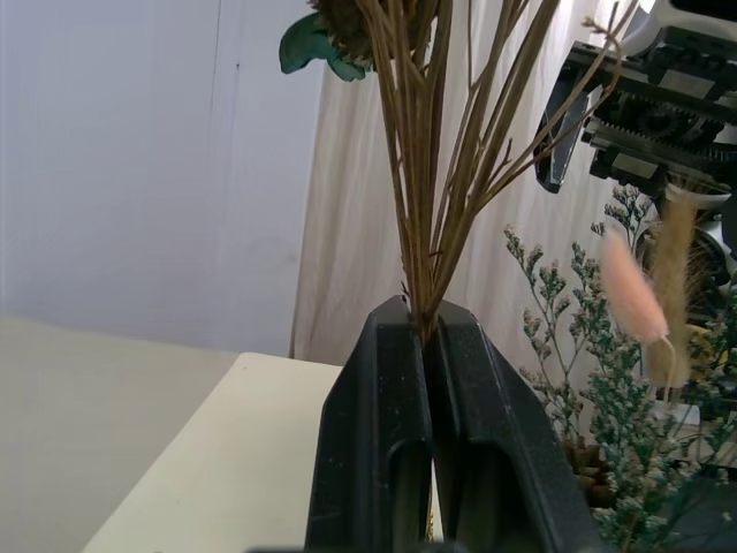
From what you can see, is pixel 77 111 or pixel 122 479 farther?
pixel 77 111

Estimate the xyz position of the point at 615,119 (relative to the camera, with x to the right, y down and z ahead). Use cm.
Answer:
(10.4, -6.7, 18.9)

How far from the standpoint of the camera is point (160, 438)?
0.469 metres

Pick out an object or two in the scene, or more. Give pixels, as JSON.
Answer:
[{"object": "stems", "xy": [433, 172]}]

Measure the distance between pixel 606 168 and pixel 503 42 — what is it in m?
0.142

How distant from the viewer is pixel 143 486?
39.3 cm

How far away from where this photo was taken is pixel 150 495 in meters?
0.383

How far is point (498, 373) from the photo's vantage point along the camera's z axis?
7.0 cm

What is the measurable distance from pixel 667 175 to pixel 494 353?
16.9 cm

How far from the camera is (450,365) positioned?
0.070m

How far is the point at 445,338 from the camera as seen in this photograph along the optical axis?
0.243ft

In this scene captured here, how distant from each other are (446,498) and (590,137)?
0.593 feet

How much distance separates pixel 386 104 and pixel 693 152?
0.551ft

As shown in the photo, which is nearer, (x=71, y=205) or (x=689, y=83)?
(x=689, y=83)

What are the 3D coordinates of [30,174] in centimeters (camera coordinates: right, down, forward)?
(-58.1, -18.0, 76.6)

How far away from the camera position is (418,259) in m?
0.078

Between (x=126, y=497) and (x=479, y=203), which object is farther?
(x=126, y=497)

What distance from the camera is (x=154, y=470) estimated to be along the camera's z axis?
0.417 m
